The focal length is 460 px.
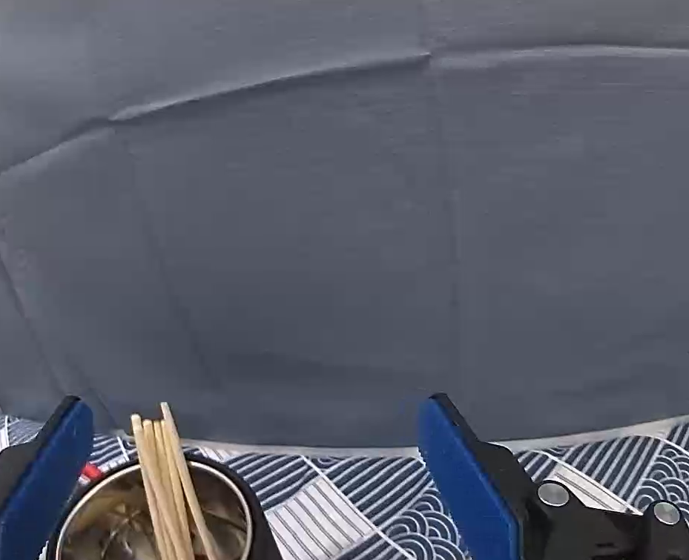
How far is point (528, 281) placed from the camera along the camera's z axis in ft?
0.943

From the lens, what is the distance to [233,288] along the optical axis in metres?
0.319

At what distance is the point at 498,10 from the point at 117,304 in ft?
1.149

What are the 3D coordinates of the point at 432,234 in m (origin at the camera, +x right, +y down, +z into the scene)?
(0.055, -0.028, 0.280)

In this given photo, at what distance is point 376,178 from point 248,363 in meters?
0.181

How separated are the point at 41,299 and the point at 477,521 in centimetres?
41.2

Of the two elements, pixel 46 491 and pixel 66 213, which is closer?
pixel 46 491

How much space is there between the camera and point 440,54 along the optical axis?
0.226 meters

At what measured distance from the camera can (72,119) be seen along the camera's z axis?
26.4 cm

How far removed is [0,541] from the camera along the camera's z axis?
2.03 inches

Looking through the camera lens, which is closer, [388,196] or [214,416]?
[388,196]

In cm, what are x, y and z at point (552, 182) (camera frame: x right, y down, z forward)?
(12.9, -5.7, 25.3)

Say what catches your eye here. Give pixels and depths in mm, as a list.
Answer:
- chopsticks (170,498): 198 mm

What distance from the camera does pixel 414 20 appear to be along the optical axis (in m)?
0.219

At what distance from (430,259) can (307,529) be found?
230 mm

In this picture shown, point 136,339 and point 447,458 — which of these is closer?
point 447,458

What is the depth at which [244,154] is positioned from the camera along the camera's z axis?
268mm

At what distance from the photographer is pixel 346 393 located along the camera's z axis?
0.356 m
